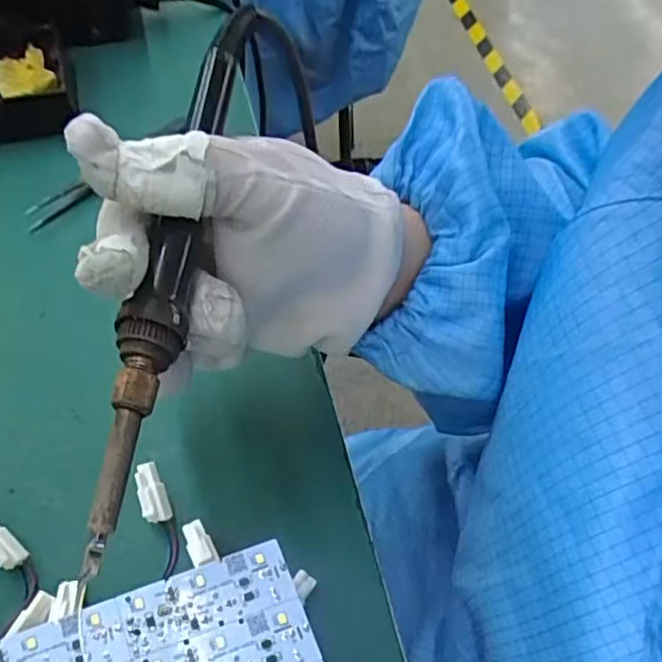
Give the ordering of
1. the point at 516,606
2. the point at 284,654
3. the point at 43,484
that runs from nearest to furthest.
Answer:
the point at 284,654 → the point at 516,606 → the point at 43,484

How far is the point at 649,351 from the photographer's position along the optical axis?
21.1 cm

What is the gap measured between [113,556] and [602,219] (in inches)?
8.74

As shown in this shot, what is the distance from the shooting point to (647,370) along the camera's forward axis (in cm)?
21.0

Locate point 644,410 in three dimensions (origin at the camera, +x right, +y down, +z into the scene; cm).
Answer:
(9.8, 2.7, 20.7)

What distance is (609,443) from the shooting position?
209 mm

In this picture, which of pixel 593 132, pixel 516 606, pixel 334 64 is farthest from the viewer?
pixel 334 64

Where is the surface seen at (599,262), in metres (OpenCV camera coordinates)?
(0.087, -0.019, 0.224)

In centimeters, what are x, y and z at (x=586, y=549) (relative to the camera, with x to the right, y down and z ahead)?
(8.4, 7.3, 20.5)

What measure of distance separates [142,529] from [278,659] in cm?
8.6

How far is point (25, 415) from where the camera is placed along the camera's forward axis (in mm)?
297

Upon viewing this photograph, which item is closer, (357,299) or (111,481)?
(111,481)

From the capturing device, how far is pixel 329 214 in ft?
0.75

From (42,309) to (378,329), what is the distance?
0.621ft

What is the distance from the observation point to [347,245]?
23.7 cm

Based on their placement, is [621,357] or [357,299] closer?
[621,357]

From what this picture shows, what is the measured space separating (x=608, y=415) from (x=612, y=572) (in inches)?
1.99

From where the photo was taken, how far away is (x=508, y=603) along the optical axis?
0.765ft

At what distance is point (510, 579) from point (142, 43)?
0.45 metres

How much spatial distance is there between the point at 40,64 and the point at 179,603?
36.9 centimetres

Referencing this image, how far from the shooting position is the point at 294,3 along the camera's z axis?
1.10 metres

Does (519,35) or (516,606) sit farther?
(519,35)

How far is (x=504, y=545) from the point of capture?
0.24m
